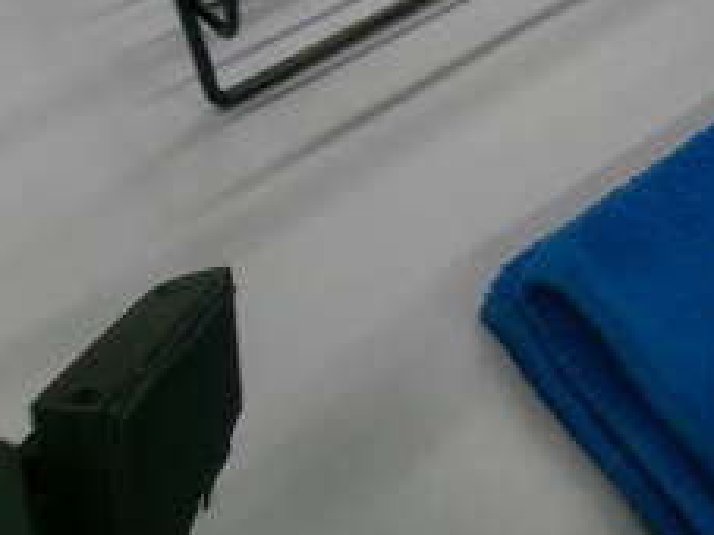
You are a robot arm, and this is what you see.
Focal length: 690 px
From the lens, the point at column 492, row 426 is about 14.7 centimeters away.
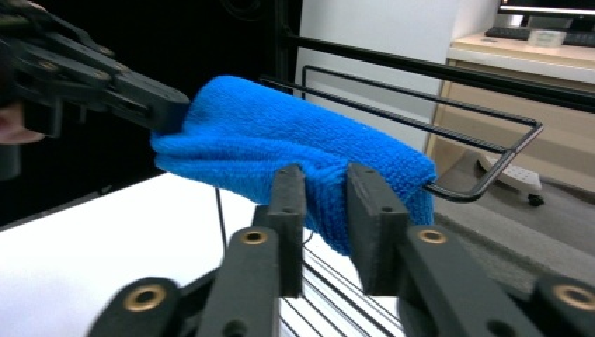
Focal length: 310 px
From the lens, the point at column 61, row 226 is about 47.0 centimeters away.
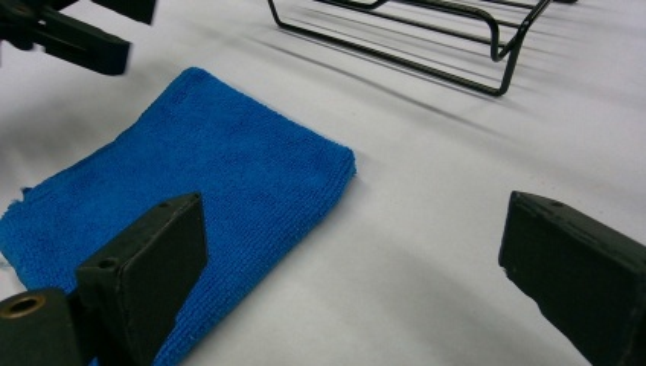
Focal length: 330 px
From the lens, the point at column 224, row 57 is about 28.1 centimeters away.
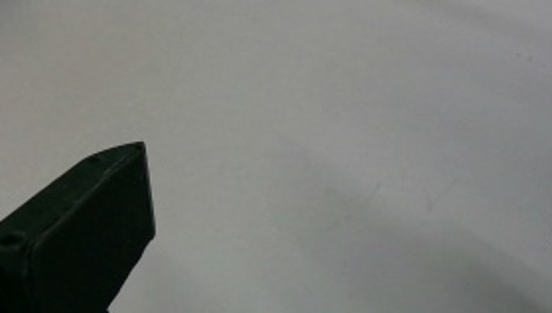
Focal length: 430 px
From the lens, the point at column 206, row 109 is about 19.0 centimeters away.
